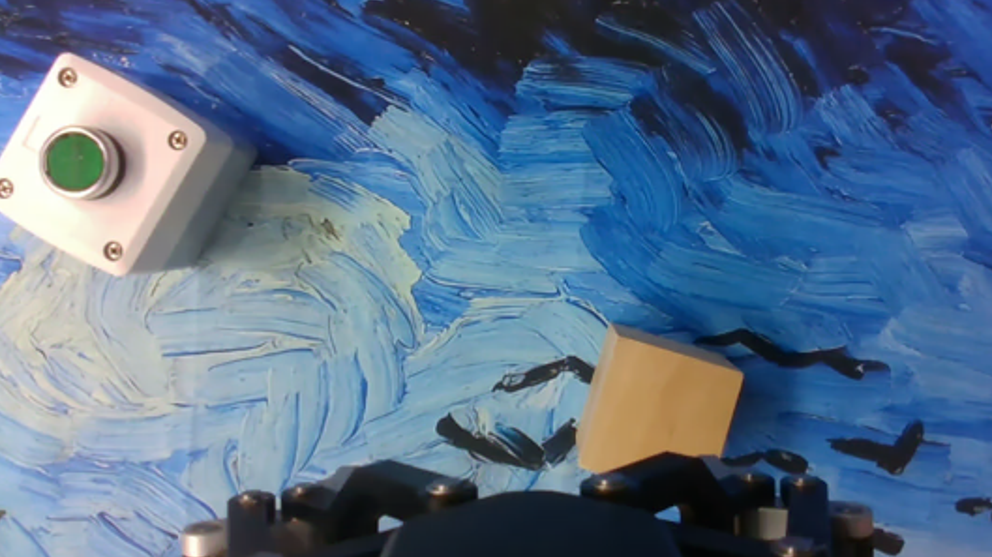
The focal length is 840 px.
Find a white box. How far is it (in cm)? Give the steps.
Position in the image: (135, 229)
Edges: (73, 254), (159, 98)
Size in the image = √((159 − 73)² + (254 − 98)²) = 178 px
Actual size ≈ 7.3 cm
Depth = focal length × actual size / size in the image = 840 × 7.3 / 178 = 34.4 cm
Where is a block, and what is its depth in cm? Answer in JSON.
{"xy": [664, 387], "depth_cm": 36.6}
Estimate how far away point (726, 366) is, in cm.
36.7
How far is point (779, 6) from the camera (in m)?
0.42
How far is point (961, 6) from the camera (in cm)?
42.6
